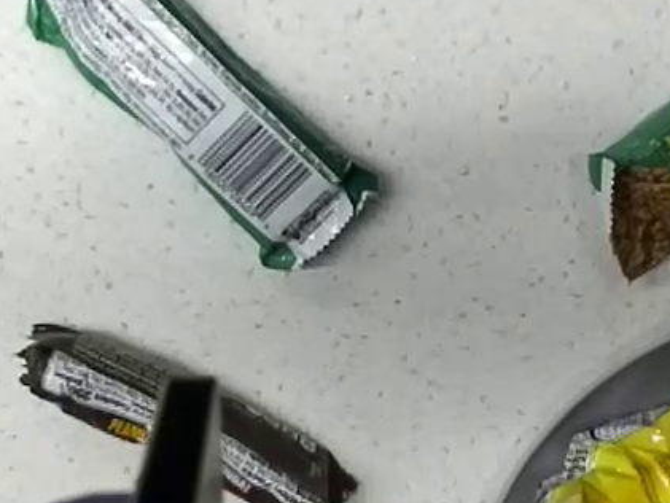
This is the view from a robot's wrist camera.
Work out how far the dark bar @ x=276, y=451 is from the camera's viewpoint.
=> The depth is 44.4cm.
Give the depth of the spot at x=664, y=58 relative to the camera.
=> About 41.5cm.
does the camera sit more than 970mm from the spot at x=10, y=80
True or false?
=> False.
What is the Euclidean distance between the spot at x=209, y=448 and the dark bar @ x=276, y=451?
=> Straight line: 31.1cm.
